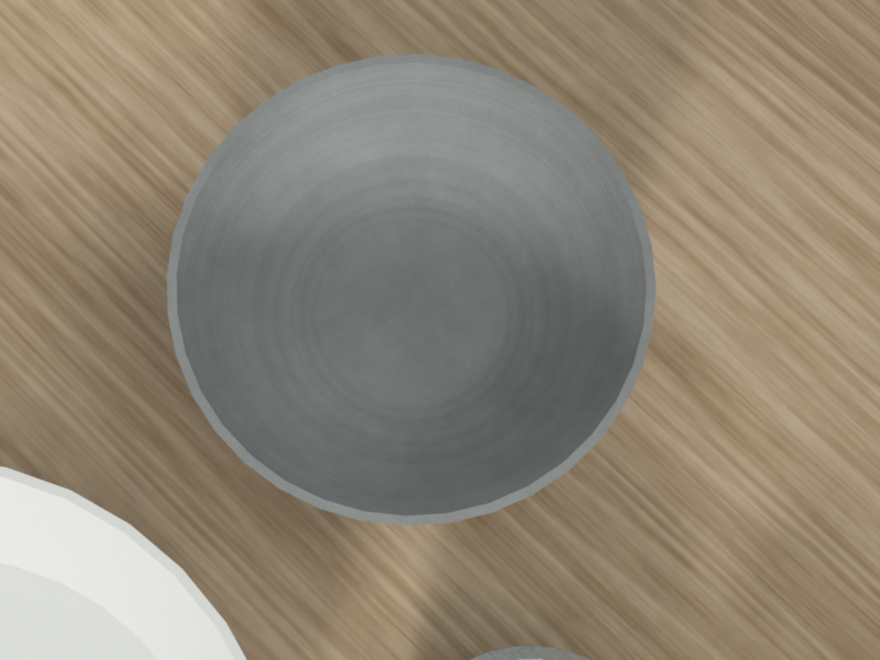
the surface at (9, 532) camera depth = 458 mm.
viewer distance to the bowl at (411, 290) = 496 mm.
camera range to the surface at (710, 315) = 500 mm.
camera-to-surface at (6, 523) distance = 455 mm.
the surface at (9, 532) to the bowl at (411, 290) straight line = 153 mm.
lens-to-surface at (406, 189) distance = 502 mm.
